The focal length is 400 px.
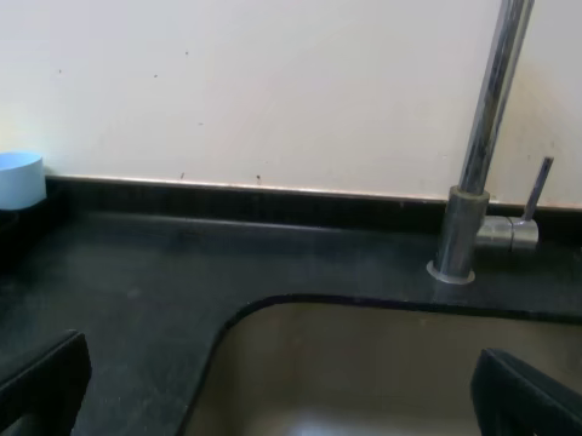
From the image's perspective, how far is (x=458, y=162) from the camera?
48.6 cm

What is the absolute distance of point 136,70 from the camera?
468 mm

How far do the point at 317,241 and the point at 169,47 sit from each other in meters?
0.29

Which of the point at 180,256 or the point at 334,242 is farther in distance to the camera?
the point at 334,242

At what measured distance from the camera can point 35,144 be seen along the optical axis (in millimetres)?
522

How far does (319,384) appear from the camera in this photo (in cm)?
38.4

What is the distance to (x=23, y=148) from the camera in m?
0.53

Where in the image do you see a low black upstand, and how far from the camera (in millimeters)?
[257,198], 512 millimeters

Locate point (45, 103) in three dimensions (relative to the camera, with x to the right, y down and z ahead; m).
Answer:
(-0.313, -0.146, 0.496)

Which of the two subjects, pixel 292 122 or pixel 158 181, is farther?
pixel 158 181

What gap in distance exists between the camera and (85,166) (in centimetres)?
52.9

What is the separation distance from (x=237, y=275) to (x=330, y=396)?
0.503ft

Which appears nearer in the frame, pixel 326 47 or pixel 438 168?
pixel 326 47

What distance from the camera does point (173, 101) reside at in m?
0.48

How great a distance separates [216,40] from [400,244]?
324 mm

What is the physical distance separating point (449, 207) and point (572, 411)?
1.158ft

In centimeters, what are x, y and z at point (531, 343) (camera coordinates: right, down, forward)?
(23.1, 12.1, 38.4)

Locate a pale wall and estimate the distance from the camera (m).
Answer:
(257, 84), 0.464 m

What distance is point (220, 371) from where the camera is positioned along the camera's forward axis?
31.9 cm
